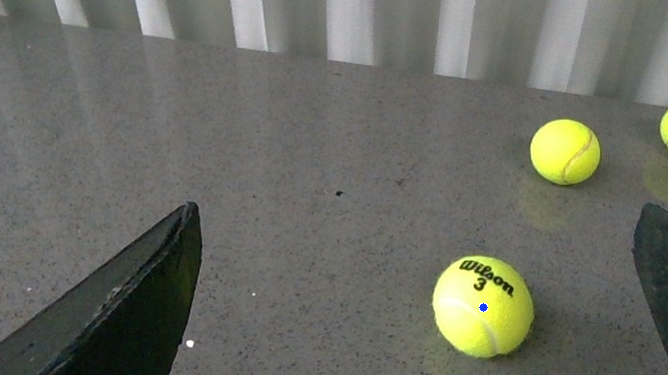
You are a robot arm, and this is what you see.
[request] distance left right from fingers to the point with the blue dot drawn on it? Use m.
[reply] right 0.071
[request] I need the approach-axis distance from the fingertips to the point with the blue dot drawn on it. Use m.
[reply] 0.163
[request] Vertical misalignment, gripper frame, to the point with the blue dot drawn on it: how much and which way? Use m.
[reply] down 0.218
